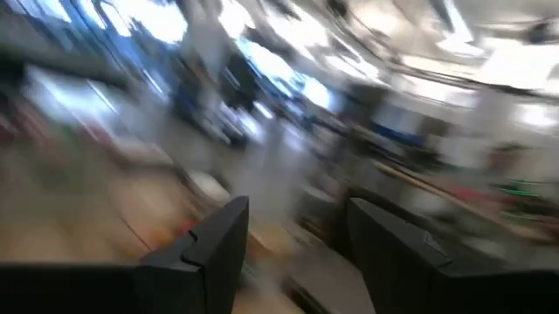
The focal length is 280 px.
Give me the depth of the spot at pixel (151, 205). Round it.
roughly 0.5m
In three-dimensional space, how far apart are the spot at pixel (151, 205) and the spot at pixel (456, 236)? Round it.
roughly 2.5m
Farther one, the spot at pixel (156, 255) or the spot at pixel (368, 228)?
the spot at pixel (368, 228)
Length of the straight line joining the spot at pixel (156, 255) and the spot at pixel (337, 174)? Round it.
roughly 3.2m
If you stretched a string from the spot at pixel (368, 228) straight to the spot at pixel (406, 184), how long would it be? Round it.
roughly 2.7m
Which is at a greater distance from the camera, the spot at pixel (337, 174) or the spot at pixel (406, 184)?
the spot at pixel (337, 174)
